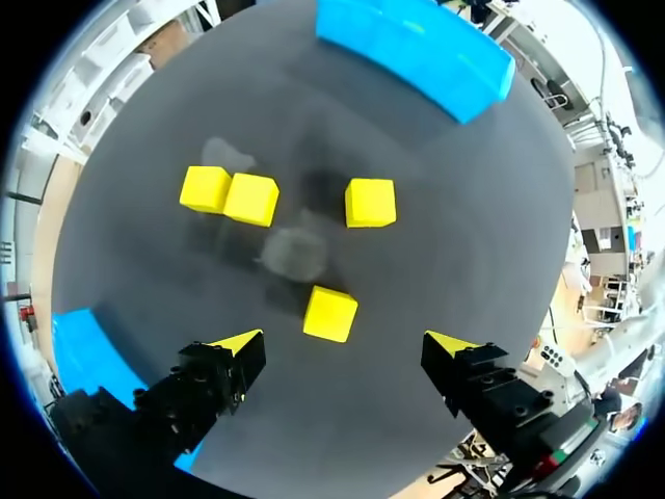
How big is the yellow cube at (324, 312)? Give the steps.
Real size ≈ 3.1 cm
Edge pixels: (308, 308), (352, 321)
Apparent size = sqrt((352 - 308)^2 + (321 - 308)^2) = 46 px
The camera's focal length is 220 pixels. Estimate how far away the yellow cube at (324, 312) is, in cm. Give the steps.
Depth = focal length * real size / apparent size = 220 * 3.1 / 46 = 14.8 cm
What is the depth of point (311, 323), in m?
0.14
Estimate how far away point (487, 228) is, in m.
0.20
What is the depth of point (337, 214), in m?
0.17
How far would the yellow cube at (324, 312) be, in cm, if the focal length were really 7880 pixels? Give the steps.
Depth = focal length * real size / apparent size = 7880 * 3.1 / 46 = 531.0 cm
